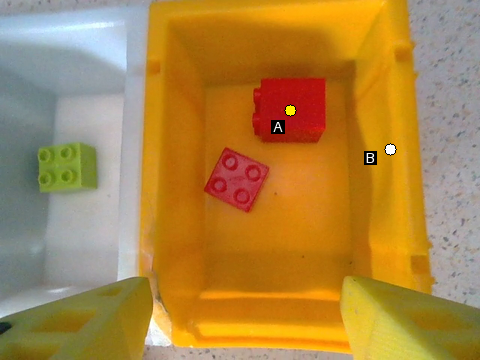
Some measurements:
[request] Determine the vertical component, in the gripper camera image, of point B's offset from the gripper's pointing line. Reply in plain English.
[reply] Looks like 0.028 metres up.
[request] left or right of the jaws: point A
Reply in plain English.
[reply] Right.
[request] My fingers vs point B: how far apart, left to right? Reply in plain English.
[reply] About 0.064 metres to the right.
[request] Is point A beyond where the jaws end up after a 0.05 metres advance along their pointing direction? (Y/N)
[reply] Y.
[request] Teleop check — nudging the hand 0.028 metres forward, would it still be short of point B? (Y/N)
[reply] Y.
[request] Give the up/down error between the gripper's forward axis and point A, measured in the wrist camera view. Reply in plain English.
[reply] About 0.034 metres up.
